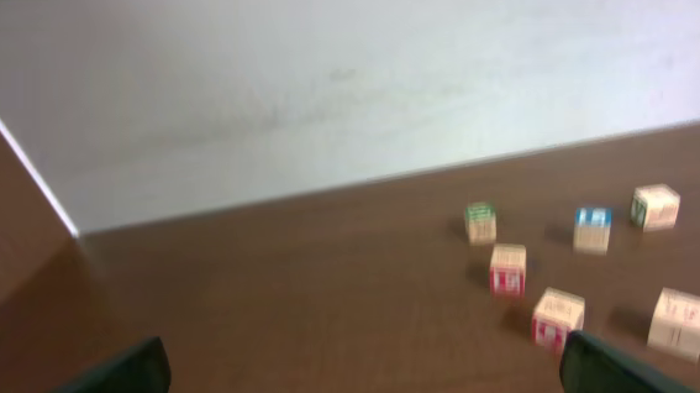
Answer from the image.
- How far ahead of the fingertips is the block at (683, 310), measured along the gripper's pointing direction? Reply in plain English.
- I'd say 15.6 cm.
- To center the gripper on the block at (683, 310), go left or right? Reply in plain English.
- Right.
